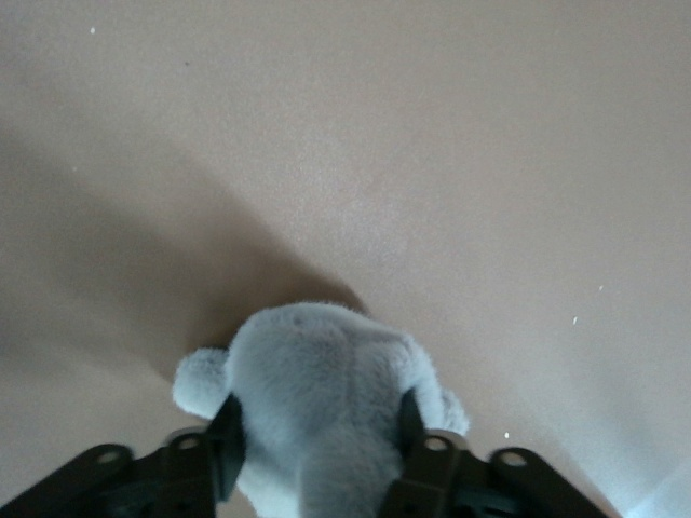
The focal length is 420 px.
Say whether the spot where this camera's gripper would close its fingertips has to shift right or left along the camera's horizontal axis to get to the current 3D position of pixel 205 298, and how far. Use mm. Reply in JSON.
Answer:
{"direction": "left", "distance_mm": 44}

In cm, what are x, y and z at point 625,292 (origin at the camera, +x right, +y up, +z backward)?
(17.1, -1.8, -25.6)

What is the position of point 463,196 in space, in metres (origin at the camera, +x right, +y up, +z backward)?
(0.051, 0.030, -0.186)

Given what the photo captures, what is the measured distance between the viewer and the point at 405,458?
12.1cm

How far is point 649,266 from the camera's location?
0.26 meters

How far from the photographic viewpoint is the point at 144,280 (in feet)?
0.49

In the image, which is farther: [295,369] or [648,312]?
[648,312]

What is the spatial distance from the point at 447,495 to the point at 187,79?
0.14 metres

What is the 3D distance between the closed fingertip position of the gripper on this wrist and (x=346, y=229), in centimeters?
7.7

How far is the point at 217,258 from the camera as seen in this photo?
6.12 inches

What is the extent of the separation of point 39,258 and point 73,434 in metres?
0.07

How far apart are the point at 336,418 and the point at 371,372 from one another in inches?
0.70

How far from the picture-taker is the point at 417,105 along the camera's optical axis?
163 mm

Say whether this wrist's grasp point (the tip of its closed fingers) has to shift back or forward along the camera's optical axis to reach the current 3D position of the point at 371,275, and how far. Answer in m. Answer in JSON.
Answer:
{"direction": "forward", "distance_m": 0.019}

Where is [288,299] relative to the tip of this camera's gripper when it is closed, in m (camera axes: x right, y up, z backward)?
(-0.014, 0.048, -0.008)

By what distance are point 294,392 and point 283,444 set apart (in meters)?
0.01

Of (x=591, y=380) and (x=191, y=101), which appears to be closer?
(x=191, y=101)

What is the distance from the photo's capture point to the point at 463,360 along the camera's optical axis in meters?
0.22

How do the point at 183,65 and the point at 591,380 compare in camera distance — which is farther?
the point at 591,380

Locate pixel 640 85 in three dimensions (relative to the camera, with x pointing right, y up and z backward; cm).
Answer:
(14.2, 8.7, -20.2)

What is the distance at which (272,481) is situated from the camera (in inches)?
4.94

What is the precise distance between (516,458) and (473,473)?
0.039 ft

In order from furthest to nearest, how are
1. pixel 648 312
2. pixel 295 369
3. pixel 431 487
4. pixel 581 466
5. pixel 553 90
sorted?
1. pixel 581 466
2. pixel 648 312
3. pixel 553 90
4. pixel 295 369
5. pixel 431 487

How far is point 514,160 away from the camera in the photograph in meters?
0.19

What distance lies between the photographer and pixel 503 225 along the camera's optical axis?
0.659ft

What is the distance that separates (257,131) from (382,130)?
4.8cm

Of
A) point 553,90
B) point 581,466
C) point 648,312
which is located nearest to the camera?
point 553,90
